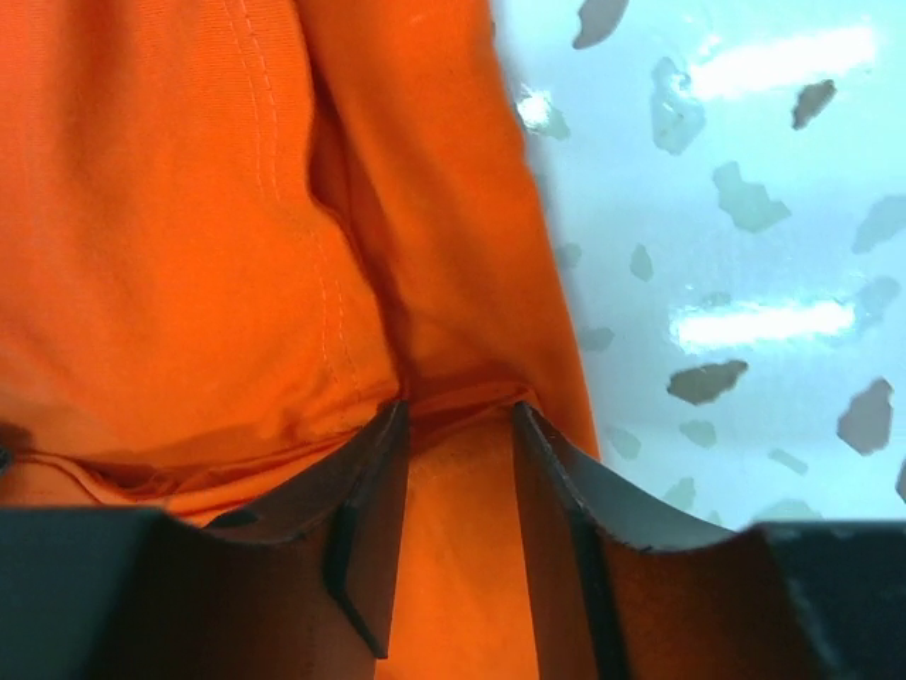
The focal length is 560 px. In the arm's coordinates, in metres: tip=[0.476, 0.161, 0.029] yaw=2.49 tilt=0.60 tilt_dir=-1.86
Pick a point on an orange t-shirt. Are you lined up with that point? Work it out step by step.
Orange t-shirt: at (272, 223)
Going straight down, the gripper lands at: (463, 407)
Offset right in the picture: about -0.049 m
Offset up in the picture: about 0.049 m
Picture right, in the arm's axes = (cos(yaw), sin(yaw)) = (cos(2.49), sin(2.49)) = (-0.795, 0.606)
Picture up, in the arm's axes = (-sin(yaw), cos(yaw)) = (-0.606, -0.795)
Move = offset right * picture right + offset up * picture up = -0.049 * (-0.795, 0.606) + 0.049 * (-0.606, -0.795) = (0.009, -0.069) m
Target = tip + move = (0.476, 0.161) + (0.009, -0.069) = (0.485, 0.092) m
Distance to move = sqrt(0.009^2 + (-0.069)^2) = 0.070 m
Lined up (within 0.02 m)? 0.070 >= 0.02, so no
